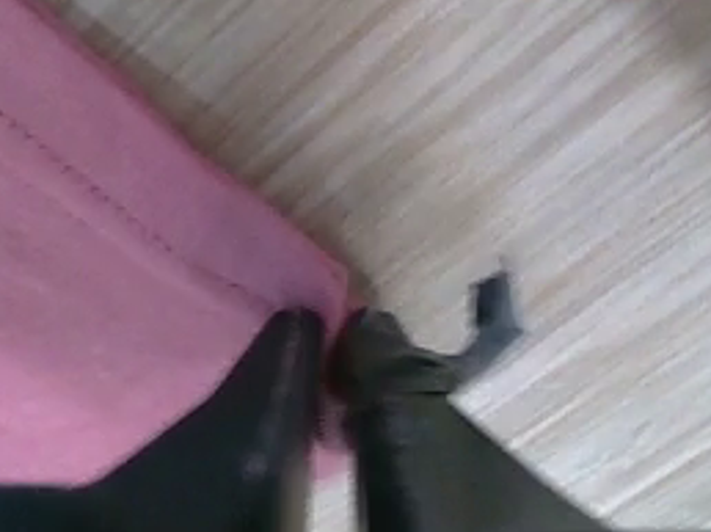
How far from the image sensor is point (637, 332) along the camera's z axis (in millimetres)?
154

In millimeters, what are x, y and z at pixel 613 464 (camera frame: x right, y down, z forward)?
(40, 30, 168)

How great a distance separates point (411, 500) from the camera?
86mm

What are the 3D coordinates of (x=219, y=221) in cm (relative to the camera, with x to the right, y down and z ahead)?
(-1.8, -0.6, 14.2)

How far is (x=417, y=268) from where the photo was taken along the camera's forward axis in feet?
0.485

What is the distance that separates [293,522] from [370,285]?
1.95 inches

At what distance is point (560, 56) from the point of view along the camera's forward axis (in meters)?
0.131

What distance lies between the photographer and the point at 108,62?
5.15 inches

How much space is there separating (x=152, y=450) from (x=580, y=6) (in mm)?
72

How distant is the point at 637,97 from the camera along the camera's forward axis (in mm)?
134

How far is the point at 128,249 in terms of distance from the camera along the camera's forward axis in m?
0.146

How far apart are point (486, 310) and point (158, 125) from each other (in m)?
0.051

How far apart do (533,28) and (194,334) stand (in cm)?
6.3

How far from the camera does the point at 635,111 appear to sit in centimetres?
13.5

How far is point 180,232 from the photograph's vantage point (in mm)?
144

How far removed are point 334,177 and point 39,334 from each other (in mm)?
49

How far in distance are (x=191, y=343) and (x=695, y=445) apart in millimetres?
78

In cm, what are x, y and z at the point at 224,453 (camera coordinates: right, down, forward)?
(-1.1, 1.6, 9.5)
